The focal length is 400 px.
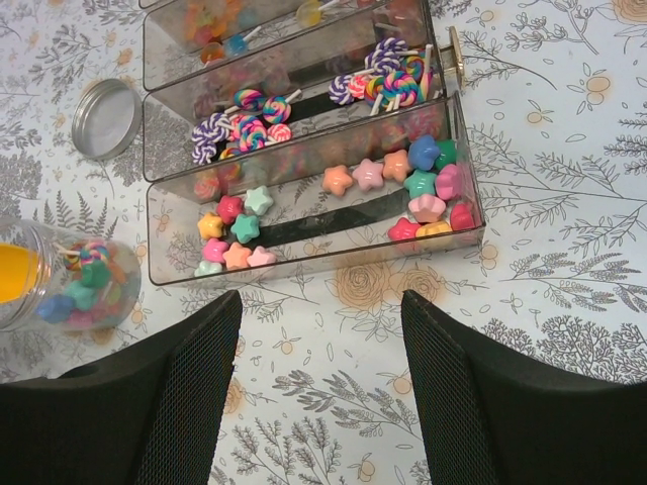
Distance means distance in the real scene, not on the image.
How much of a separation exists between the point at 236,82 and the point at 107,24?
0.246 meters

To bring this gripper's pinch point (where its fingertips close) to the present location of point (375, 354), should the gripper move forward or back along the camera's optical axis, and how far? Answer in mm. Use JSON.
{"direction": "forward", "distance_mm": 127}

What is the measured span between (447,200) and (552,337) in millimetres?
107

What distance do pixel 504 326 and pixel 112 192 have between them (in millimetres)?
372

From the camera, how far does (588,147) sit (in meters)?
0.252

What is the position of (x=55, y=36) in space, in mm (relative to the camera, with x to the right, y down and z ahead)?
(-326, -255, 476)

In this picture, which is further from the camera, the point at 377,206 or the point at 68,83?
the point at 68,83

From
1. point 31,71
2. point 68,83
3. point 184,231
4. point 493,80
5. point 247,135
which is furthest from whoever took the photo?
point 31,71

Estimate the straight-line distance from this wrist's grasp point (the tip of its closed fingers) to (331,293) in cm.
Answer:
14.8

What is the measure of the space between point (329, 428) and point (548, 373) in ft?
0.768

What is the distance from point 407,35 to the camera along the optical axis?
0.954 ft

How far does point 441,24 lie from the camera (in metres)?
0.303

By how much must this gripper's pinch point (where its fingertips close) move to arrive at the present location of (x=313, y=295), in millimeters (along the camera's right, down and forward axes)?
(-6, 18, 151)

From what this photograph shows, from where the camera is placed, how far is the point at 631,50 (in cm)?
25.4

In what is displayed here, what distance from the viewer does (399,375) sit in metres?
0.268

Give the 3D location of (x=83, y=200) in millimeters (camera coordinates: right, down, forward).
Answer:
(-249, -48, 408)

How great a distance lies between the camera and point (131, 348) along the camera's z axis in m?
0.091

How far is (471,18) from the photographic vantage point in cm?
29.5

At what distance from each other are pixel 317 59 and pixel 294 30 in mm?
71

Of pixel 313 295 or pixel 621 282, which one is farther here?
pixel 313 295

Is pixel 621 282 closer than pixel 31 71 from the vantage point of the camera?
Yes

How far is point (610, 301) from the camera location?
23.4cm

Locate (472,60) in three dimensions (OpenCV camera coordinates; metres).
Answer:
(0.109, -0.137, 0.289)

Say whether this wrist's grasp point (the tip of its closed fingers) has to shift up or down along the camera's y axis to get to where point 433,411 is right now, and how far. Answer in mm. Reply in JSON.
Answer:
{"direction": "down", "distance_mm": 25}

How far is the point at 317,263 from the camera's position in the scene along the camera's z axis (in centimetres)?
26.0

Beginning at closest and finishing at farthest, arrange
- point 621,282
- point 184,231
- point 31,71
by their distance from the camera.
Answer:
point 621,282, point 184,231, point 31,71

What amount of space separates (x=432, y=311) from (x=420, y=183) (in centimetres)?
16.9
